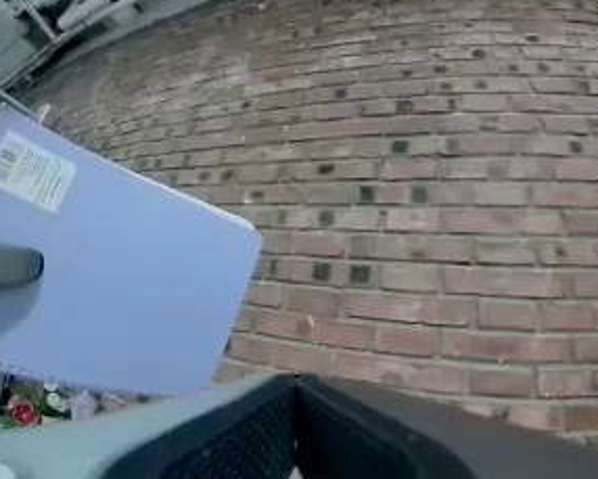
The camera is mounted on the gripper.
(1) Distance of point 101,63 from the lens (m)? Roughly is fine.
Solution: 1.37
(2) Distance of point 228,28 relative to point 101,63 (m)? Roughly is fine.
Solution: 0.85
(3) Which object lies further away from the lens, point 228,28 or point 450,137?
Solution: point 228,28
